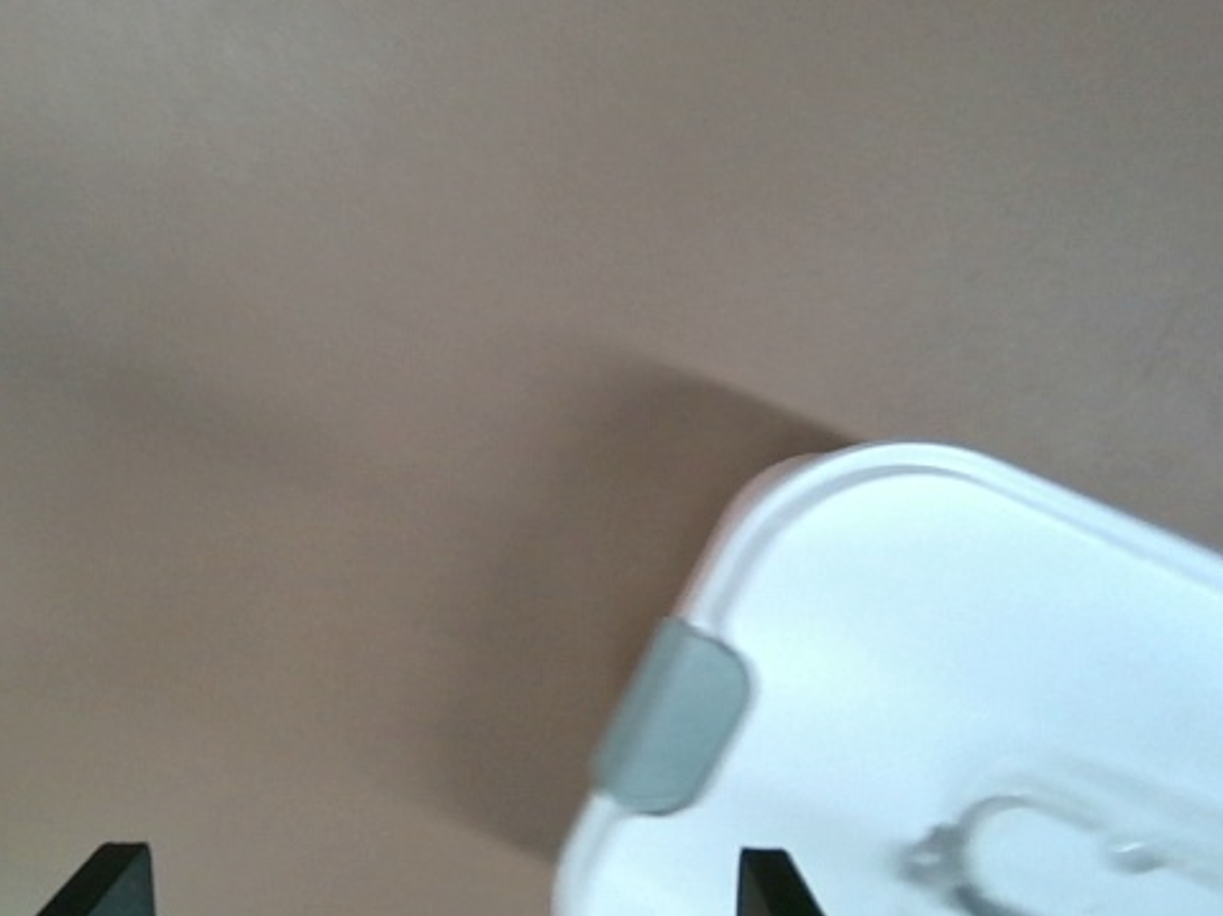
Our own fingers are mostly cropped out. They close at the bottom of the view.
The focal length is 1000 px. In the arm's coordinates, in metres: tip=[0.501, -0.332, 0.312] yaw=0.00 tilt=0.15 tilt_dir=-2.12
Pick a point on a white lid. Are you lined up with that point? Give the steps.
White lid: at (1009, 717)
Spot straight below the gripper: (536, 514)
Offset right in the picture ≈ 0.160 m
Offset up in the picture ≈ -0.037 m
Picture right, in the arm's axes = (cos(yaw), sin(yaw)) = (cos(0.00), sin(0.00)) = (1.000, 0.000)
Picture up, in the arm's axes = (-sin(yaw), cos(yaw)) = (0.000, 1.000)
Move = offset right × picture right + offset up × picture up = 0.160 × (1.000, 0.000) + (-0.037) × (0.000, 1.000) = (0.160, -0.037) m
New position = tip + move = (0.501, -0.332) + (0.160, -0.037) = (0.661, -0.369) m
Distance to move = √(0.160² + (-0.037)²) = 0.164 m
Lined up (within 0.02 m)? 0.164 ≥ 0.02, so no
